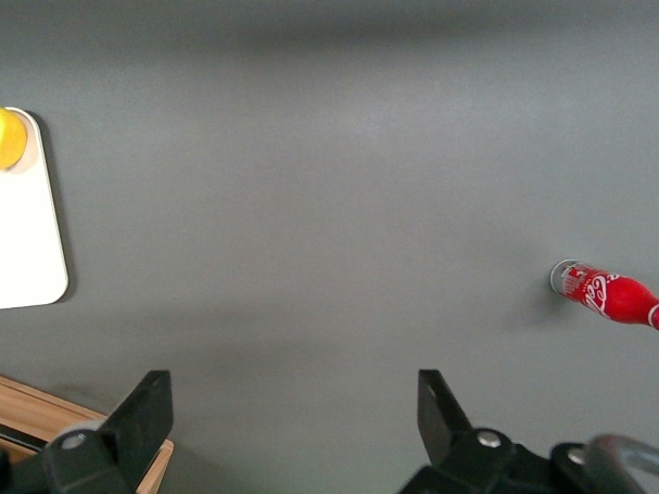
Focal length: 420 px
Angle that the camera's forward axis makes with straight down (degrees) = 8°
